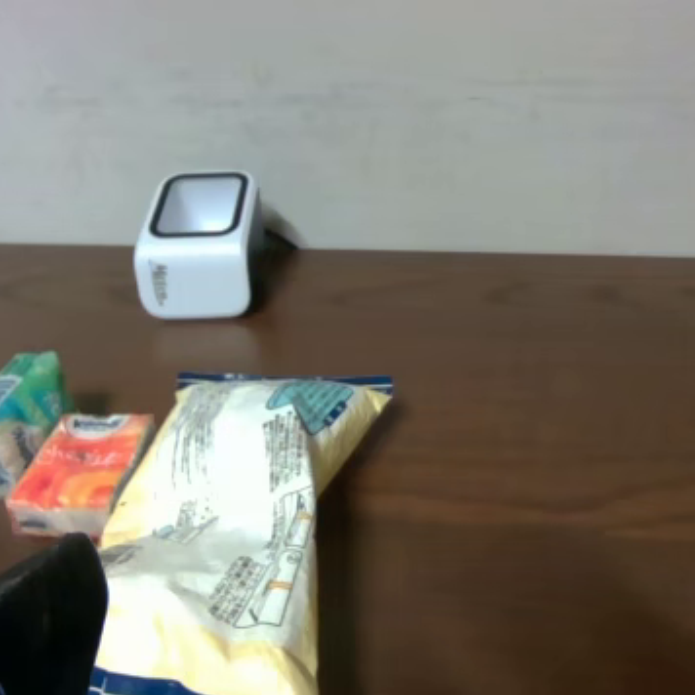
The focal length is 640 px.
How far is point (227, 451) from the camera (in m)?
0.294
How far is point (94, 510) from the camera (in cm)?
29.8
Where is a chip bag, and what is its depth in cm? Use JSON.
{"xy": [207, 539], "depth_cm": 26.2}
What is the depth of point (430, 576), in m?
0.293
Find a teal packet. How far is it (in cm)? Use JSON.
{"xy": [2, 426], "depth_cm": 32.3}
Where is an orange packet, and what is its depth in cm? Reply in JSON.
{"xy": [59, 498], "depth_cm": 30.2}
